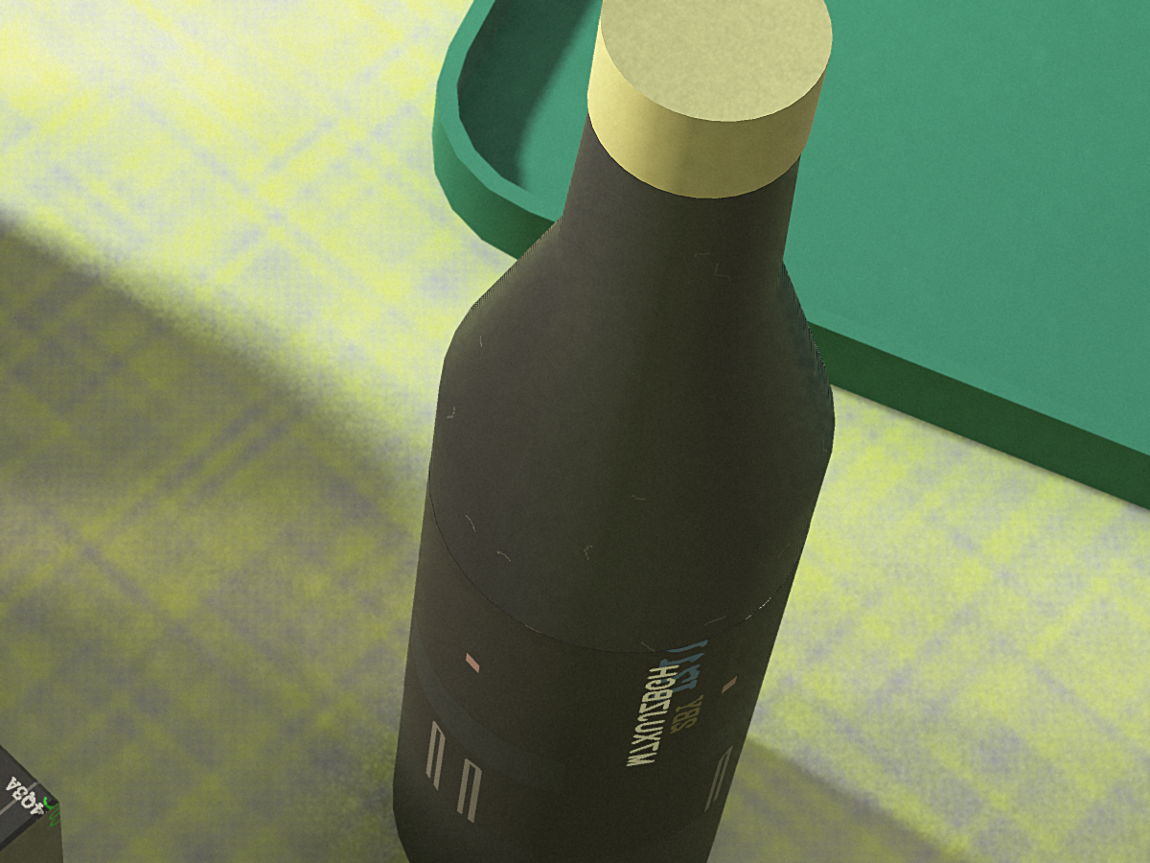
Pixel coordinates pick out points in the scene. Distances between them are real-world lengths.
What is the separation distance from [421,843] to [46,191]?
0.165 metres

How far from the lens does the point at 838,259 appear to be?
2.361 feet

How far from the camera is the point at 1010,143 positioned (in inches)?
29.08

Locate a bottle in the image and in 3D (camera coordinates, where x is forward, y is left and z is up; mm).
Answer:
[624,465], at (509, -7, -5)

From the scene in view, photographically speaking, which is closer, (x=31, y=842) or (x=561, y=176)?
(x=31, y=842)

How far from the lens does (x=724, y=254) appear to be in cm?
47.8

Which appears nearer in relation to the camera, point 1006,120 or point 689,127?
point 689,127

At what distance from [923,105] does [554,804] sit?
0.214 metres

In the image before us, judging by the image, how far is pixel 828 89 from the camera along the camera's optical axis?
0.741 meters

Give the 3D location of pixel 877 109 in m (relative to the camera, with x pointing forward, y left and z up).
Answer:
(0.740, -0.063, 0.067)

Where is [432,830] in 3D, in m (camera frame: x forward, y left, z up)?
(0.624, 0.025, -0.070)

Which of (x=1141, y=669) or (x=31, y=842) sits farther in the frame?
(x=1141, y=669)

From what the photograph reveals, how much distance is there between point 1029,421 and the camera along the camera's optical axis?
69.1cm

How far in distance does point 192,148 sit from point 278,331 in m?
0.047

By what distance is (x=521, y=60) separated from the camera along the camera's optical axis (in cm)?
73.8

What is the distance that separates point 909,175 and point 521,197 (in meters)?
0.085

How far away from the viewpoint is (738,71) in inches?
17.92

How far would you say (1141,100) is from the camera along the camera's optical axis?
29.44 inches
